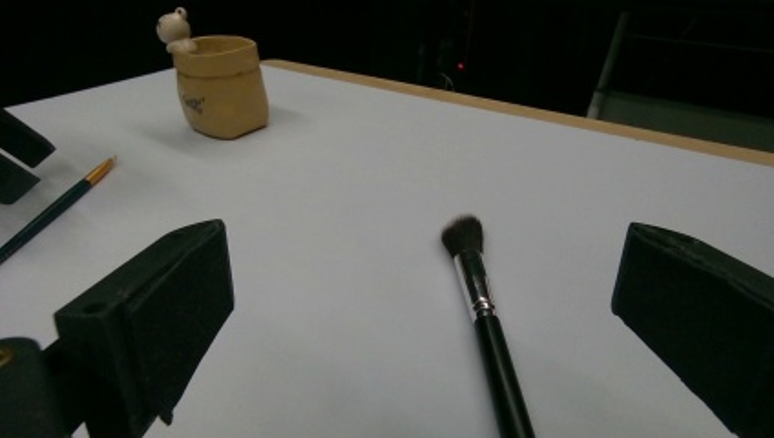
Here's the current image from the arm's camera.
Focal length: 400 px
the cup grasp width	2.9 in.
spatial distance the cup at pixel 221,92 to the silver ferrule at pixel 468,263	10.6 in.
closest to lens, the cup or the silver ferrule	The silver ferrule.
